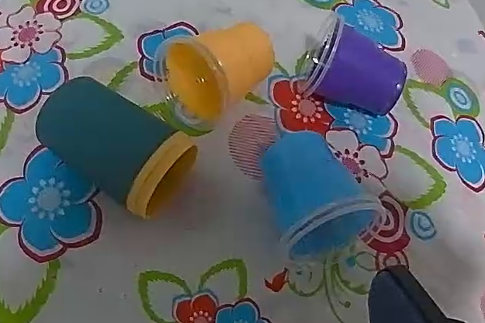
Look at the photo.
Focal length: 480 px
Of the purple cup @ (351, 71) and the blue cup @ (320, 207), the camera is closer to the blue cup.
At its longest, the orange cup @ (209, 71) measures roughly 9.4 centimetres.
Width-wise, the orange cup @ (209, 71) comes in at 6.0 centimetres.
